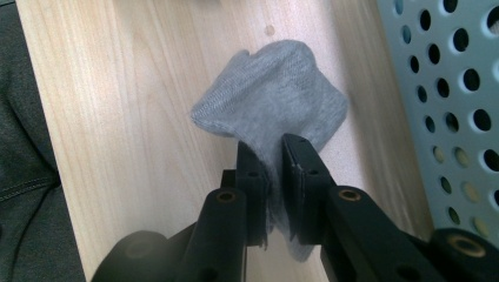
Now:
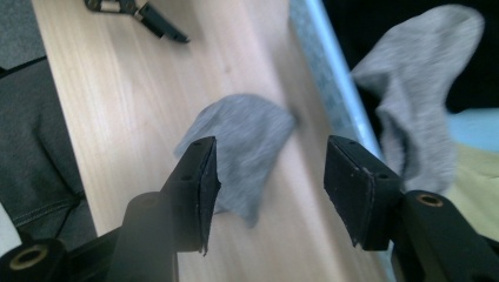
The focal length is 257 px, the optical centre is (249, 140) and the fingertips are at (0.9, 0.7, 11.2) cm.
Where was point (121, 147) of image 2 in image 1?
[113, 125]
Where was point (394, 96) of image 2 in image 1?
out of view
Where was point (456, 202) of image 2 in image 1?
out of view
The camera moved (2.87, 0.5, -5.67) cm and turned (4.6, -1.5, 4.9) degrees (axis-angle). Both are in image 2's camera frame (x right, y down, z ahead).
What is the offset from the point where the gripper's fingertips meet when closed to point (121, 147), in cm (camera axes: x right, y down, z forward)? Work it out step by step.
Same point in image 1: (113, 125)
Lens distortion: small
Without the rotation = (113, 125) rotated by (-4.6, 1.5, -4.9) degrees = (122, 157)
Disparity in y = 157 − 147 = 10 px
Pixels from centre = 157 − 140 = 17 px
Depth = (focal length × move down − pixels from centre × move ahead) ÷ disparity = (257 × 0.5 − 17 × (-5.67)) ÷ 10 = (128.5 − (-96.39)) ÷ 10 = 224.89 ÷ 10 = 22.5 cm
Right of the camera = (x − centre x) × depth ÷ focal length = (121 − 249) × 22.5 ÷ 257 = -11.2 cm
Down from the camera = (y − centre y) × depth ÷ focal length = (147 − 140) × 22.5 ÷ 257 = 0.6 cm
From the fingertips = (right, down, depth) − fingertips = (-11.2, 0.6, 22.5) − (0.9, 0.7, 11.2) = (-12.1, -0.1, 11.3) cm
Between the fingers? no
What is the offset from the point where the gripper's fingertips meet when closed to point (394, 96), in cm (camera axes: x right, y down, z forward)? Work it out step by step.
Same point in image 1: out of view, so can't triangulate
Depth ≈ 14.4 cm
Right of the camera = (x − centre x) × depth ÷ focal length = (394 − 249) × 14.4 ÷ 257 = 8.1 cm
Down from the camera = (y − centre y) × depth ÷ focal length = (96 − 140) × 14.4 ÷ 257 = -2.5 cm
From the fingertips = (right, down, depth) − fingertips = (8.1, -2.5, 14.4) − (0.9, 0.7, 11.2) = (7.2, -3.2, 3.2) cm
Between the fingers? no
